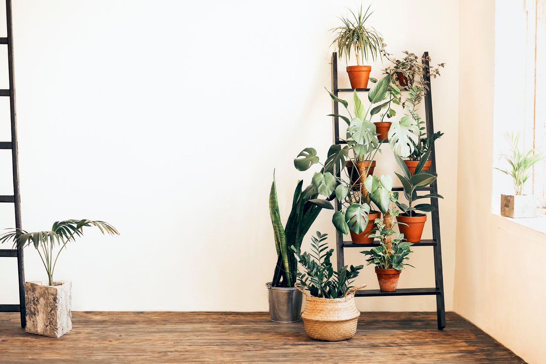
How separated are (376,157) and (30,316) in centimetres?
253

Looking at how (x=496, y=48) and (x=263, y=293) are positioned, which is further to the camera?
(x=263, y=293)

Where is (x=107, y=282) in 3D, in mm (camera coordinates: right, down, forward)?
(-1198, 727, 3631)

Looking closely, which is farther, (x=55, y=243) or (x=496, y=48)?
(x=55, y=243)

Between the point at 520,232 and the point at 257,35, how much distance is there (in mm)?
2129

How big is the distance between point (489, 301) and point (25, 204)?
322cm

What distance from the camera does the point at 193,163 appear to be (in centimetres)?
361

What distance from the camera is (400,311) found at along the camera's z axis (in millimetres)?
3662

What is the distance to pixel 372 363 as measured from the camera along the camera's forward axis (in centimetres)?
267

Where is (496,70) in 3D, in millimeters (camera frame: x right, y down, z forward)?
(1366, -681, 3066)

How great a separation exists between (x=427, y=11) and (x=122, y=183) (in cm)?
251

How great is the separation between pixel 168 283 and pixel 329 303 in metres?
1.29

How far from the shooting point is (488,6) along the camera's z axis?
10.3 feet

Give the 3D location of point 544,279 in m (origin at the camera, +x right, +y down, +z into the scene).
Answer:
(1.38, 0.50, 2.55)

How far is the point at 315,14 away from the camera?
3.55 metres

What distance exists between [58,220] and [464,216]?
2891mm

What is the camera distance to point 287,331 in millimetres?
3195

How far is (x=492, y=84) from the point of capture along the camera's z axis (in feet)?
10.2

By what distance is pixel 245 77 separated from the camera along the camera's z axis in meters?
3.57

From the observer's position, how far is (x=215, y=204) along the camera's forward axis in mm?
3625
